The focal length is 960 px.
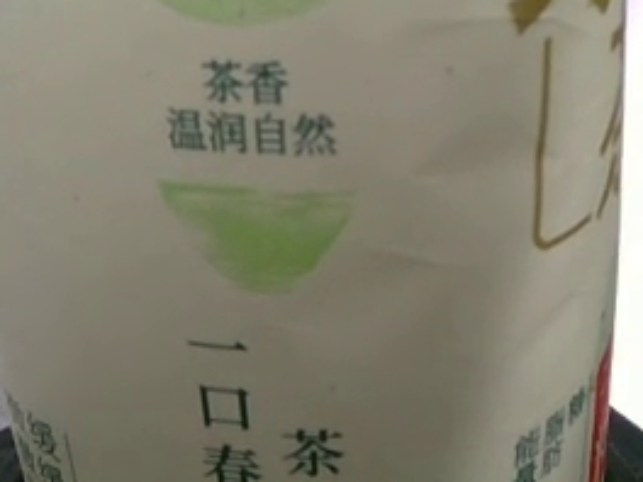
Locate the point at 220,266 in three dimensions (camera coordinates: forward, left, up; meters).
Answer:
(0.065, 0.007, -0.002)

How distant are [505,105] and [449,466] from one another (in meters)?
0.028

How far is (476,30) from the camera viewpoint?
0.060 meters

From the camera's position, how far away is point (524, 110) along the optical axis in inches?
2.53

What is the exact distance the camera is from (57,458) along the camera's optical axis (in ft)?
0.256

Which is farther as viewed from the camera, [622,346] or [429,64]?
[622,346]

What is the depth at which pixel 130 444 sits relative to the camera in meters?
0.073

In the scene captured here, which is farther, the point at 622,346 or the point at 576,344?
the point at 622,346

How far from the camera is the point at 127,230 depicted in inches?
2.55

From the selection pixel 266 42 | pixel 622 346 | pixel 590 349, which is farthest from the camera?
pixel 622 346

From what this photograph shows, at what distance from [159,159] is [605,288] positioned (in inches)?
1.54

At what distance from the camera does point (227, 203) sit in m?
0.063

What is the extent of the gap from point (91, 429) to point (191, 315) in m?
0.015

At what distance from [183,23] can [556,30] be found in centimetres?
2.5

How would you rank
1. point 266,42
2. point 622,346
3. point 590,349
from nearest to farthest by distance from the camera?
point 266,42 → point 590,349 → point 622,346

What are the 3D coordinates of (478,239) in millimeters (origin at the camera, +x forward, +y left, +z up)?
(66, -11, 0)

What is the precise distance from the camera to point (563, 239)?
0.233 feet

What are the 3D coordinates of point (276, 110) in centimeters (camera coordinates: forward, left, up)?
(6.0, 0.3, 0.8)

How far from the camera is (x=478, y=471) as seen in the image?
75 millimetres

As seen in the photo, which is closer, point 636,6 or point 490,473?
point 490,473

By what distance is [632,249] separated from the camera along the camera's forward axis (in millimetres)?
360

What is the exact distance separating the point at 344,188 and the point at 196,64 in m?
0.012
